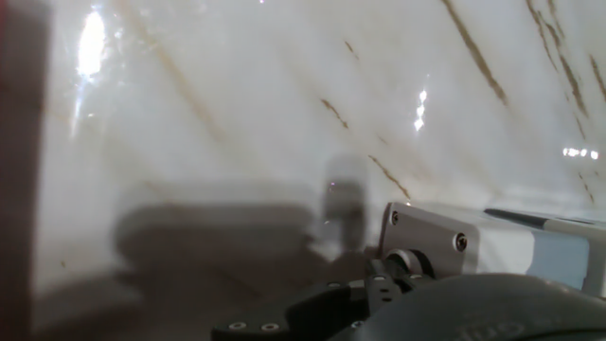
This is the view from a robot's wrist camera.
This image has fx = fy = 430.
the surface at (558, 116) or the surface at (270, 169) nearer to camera the surface at (270, 169)
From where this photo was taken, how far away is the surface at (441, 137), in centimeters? approx. 26.2 centimeters
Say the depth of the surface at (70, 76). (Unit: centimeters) approx. 18.4 centimeters
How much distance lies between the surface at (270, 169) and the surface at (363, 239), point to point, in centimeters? approx. 7.0 centimeters
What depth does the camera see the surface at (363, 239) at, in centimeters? approx. 24.6 centimeters
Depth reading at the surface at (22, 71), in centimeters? approx. 17.7 centimeters
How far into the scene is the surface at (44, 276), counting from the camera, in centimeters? approx. 18.6 centimeters
